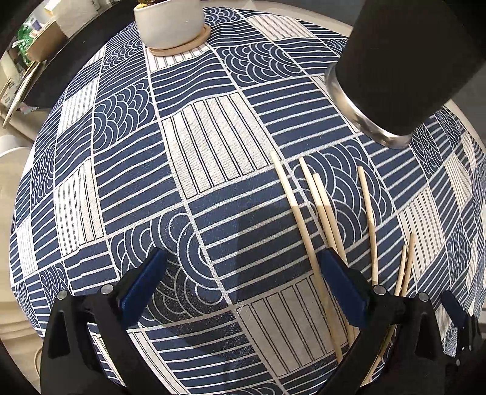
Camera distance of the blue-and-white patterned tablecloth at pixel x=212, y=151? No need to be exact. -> Approx. 5 inches.
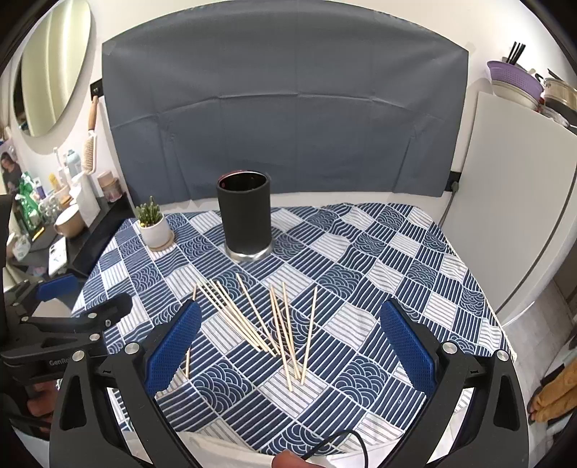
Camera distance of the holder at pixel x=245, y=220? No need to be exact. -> Approx. 16 inches.
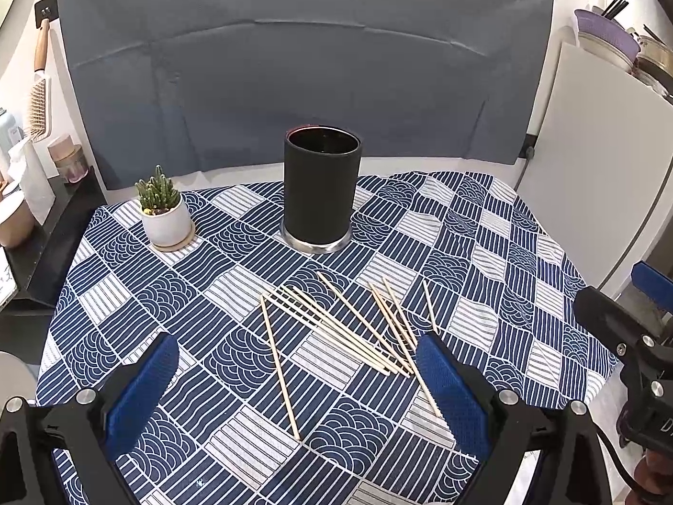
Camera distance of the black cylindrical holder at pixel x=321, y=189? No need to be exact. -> Approx. 15 inches.
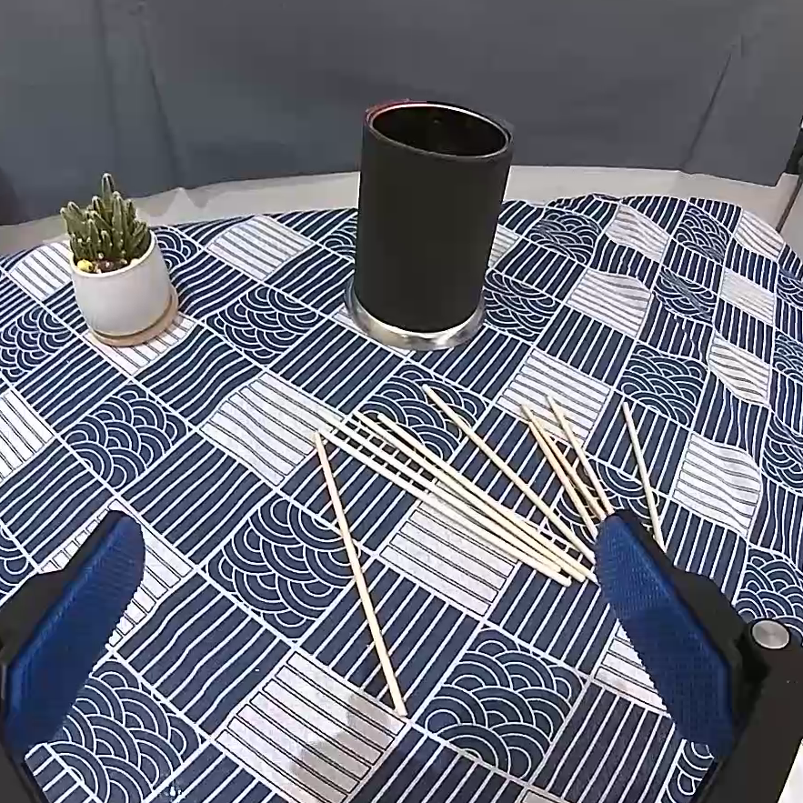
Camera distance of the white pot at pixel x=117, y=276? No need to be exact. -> Approx. 15 inches.
